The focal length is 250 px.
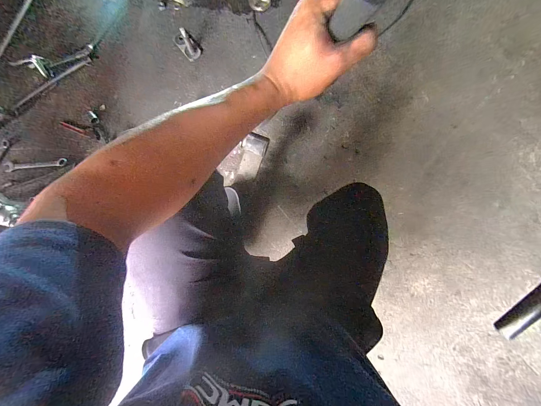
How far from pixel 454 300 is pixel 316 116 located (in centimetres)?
76.8

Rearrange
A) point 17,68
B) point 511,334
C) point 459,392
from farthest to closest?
1. point 17,68
2. point 459,392
3. point 511,334

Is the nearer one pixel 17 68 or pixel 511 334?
pixel 511 334

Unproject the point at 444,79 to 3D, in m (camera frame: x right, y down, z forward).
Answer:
(0.616, -0.436, 0.892)

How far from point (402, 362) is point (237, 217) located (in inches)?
28.07

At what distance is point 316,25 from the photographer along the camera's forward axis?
24.7 cm

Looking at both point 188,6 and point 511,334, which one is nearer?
point 511,334

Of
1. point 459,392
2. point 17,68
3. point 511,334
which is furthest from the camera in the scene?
point 17,68

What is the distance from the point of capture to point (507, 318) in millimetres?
301

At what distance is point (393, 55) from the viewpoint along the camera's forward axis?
2.973 feet

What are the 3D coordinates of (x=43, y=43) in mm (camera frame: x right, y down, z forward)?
(-846, -595, 910)

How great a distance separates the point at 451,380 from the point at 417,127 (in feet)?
2.766

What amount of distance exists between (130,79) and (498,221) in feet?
4.561

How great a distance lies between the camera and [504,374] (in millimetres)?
814

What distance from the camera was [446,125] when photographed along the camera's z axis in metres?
0.874

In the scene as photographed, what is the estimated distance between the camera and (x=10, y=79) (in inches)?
35.98

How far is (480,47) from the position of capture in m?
0.907

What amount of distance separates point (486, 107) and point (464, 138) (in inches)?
5.40

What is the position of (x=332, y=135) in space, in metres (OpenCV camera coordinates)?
(0.217, -0.237, 0.882)

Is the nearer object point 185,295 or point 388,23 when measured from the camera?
point 185,295

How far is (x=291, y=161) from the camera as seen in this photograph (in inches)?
34.38

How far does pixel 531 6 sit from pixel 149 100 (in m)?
1.407

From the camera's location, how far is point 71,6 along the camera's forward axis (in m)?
0.955
